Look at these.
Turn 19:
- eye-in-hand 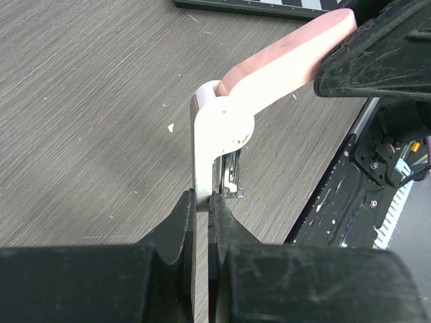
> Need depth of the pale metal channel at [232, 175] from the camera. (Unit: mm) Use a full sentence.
In camera coordinates, the pale metal channel at [232, 175] has a depth of 145 mm.
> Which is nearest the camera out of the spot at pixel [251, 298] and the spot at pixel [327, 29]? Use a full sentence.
Comparing the spot at pixel [251, 298] with the spot at pixel [327, 29], the nearer to the camera is the spot at pixel [251, 298].
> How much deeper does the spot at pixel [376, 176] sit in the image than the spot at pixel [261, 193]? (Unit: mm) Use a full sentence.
The depth gap between the spot at pixel [261, 193] and the farther spot at pixel [376, 176] is 66 mm.
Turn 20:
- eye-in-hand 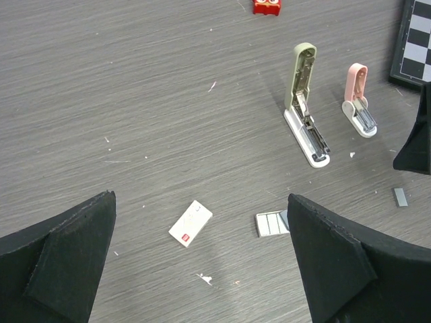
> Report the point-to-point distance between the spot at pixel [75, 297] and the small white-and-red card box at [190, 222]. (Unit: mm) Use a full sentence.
The Euclidean distance from the spot at pixel [75, 297] to the small white-and-red card box at [190, 222] measures 278 mm.
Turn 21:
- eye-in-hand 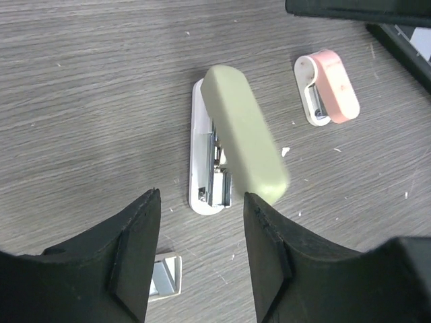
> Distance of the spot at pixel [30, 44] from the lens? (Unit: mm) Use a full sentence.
The spot at pixel [30, 44] is at a depth of 179 mm.
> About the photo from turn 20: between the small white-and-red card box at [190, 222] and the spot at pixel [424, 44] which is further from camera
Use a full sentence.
From the camera's viewpoint, the farther of the small white-and-red card box at [190, 222] and the spot at pixel [424, 44] is the spot at pixel [424, 44].
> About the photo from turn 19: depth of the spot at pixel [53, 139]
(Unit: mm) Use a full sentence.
The spot at pixel [53, 139] lies at roughly 281 mm from the camera.
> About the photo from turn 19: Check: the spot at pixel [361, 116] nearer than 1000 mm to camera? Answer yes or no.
yes
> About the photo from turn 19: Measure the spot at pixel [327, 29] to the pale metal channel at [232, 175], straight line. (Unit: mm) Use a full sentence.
The Euclidean distance from the spot at pixel [327, 29] to the pale metal channel at [232, 175] measures 74 mm.
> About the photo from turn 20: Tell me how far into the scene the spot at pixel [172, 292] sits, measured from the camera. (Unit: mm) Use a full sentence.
The estimated depth of the spot at pixel [172, 292] from the camera is 358 mm.
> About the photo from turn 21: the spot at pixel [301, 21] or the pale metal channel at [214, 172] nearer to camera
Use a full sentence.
Of the spot at pixel [301, 21] and the pale metal channel at [214, 172], the lower depth value goes to the pale metal channel at [214, 172].
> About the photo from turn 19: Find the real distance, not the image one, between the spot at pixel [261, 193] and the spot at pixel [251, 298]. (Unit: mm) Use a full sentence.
Measured in 3D, the distance from the spot at pixel [261, 193] to the spot at pixel [251, 298] is 332 mm.
